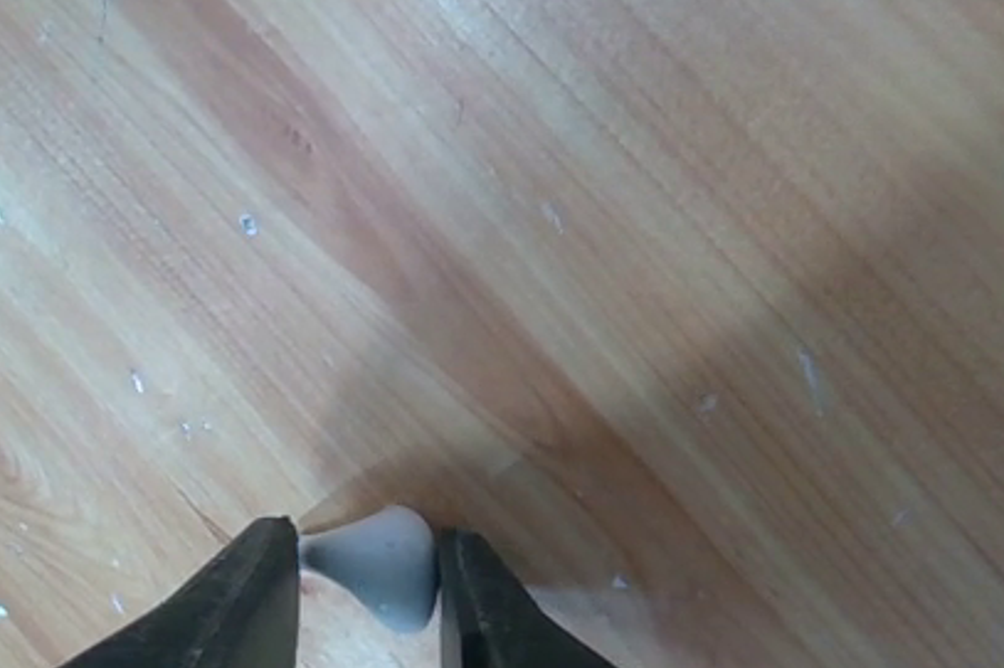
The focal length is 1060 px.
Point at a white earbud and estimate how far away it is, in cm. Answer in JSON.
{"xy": [376, 565], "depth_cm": 15.0}
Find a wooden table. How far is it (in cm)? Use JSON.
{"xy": [857, 208], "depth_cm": 10.3}
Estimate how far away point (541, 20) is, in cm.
11.1
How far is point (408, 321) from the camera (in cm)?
13.8
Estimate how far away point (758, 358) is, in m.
0.115
